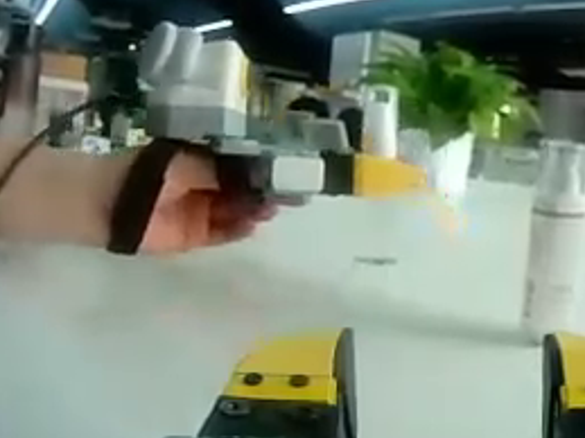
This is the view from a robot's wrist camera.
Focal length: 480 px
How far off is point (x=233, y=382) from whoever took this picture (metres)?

Estimated at 0.095 m.

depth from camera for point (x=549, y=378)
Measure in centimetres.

8.5 cm.

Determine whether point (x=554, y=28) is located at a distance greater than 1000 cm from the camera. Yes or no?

No

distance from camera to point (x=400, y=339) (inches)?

10.8 in or so.

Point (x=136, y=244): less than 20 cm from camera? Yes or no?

No

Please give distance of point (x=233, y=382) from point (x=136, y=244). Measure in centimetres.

It comes to 24.4 cm.

